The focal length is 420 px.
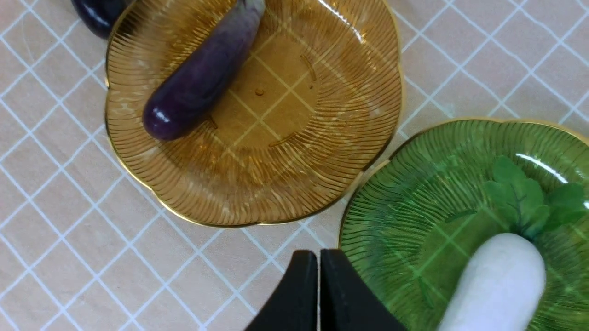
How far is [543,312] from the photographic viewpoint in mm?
344

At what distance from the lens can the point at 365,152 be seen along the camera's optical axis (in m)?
0.343

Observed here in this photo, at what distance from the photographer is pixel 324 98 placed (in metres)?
0.377

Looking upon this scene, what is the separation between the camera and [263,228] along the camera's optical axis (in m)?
0.361

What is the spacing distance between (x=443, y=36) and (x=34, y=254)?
41.6cm

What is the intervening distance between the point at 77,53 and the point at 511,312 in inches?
16.93

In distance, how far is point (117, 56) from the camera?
36.1 centimetres

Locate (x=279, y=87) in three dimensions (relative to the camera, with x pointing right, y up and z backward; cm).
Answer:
(-2.2, 7.9, -38.1)

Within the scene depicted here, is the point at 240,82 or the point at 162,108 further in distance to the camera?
the point at 240,82

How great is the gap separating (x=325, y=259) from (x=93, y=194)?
329 millimetres

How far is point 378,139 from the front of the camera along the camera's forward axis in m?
0.341

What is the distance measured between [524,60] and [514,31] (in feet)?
0.094

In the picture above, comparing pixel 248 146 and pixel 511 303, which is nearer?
pixel 511 303

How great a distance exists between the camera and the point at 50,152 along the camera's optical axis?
38.2 centimetres

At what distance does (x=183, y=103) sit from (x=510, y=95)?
284 mm

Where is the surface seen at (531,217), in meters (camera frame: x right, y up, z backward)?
(0.189, -0.037, -0.347)

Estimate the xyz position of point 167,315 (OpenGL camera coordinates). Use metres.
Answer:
(-0.114, -0.120, -0.352)

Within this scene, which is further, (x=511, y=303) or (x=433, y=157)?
(x=433, y=157)

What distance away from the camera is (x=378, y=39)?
35.9 centimetres

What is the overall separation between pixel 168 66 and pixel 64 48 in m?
0.106

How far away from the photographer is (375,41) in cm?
36.0
